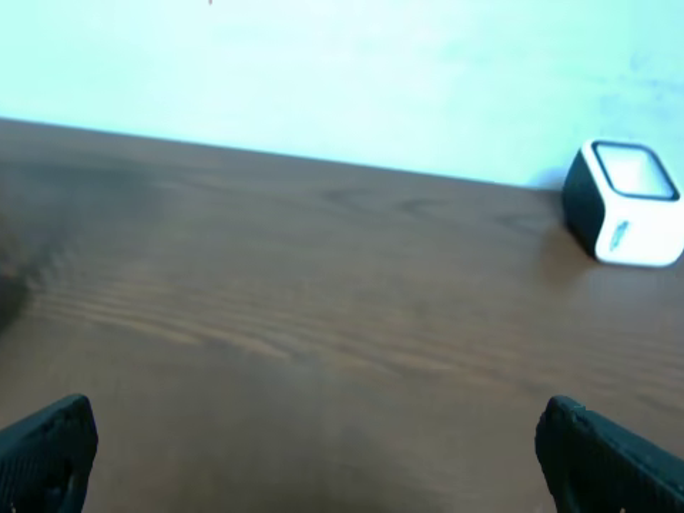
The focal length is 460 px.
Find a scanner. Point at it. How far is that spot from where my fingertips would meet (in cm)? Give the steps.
Where the fingertips would meet: at (310, 421), depth ≈ 9.5 cm
Scanner: at (627, 204), depth ≈ 42.0 cm
Forward = object depth − fingertip depth = 42.0 − 9.5 = 32.5 cm
Right of the fingertips ≈ 28.7 cm
Down from the fingertips ≈ -8.3 cm
Total distance = √(forward² + right² + down²) = √(32.5² + 28.7² + (-8.3)²) = 44.1 cm
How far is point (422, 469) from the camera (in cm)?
25.7
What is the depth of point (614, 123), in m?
0.531
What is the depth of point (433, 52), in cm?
50.6
